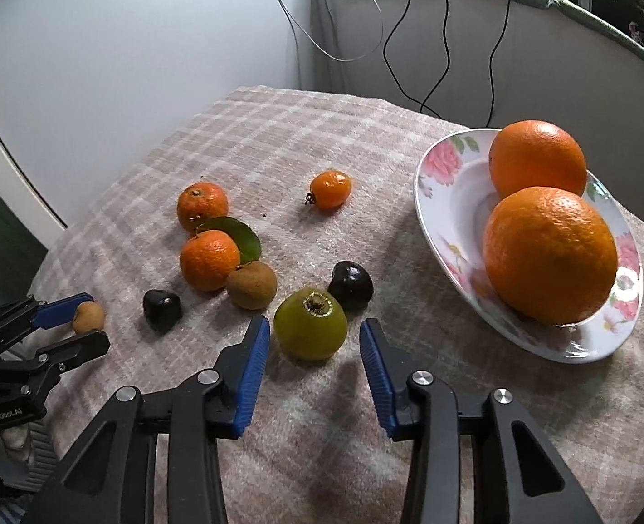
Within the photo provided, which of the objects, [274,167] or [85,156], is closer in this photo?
[274,167]

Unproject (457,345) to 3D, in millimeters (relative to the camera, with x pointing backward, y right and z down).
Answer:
(-126, 69, 43)

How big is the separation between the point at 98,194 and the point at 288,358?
1.177 ft

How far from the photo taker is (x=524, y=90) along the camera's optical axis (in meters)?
0.327

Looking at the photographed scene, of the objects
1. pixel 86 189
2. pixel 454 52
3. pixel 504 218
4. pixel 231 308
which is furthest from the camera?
pixel 454 52

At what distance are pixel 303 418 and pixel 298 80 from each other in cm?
60.1

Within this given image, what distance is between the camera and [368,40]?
430mm

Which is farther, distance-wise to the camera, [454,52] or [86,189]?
[454,52]

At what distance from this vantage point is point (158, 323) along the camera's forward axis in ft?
0.470

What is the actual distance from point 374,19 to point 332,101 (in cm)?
31.1

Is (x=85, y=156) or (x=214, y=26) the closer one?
(x=85, y=156)

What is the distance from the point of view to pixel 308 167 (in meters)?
0.220

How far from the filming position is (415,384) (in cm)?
7.7

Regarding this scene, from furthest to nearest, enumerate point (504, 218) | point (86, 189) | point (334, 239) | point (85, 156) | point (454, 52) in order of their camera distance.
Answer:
point (454, 52) > point (86, 189) > point (85, 156) > point (334, 239) > point (504, 218)

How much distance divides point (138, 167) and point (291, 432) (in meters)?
0.336

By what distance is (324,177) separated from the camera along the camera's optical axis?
0.586 ft

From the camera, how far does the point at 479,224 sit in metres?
0.157

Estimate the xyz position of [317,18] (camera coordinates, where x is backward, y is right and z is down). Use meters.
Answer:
(-0.436, -0.004, -0.526)

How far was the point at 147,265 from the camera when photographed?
0.181 meters

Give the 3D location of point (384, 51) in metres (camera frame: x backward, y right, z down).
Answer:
(-0.430, 0.128, -0.413)

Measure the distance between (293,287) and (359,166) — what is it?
0.115 metres

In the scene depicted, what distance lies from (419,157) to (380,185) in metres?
0.051

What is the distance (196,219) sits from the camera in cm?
17.7
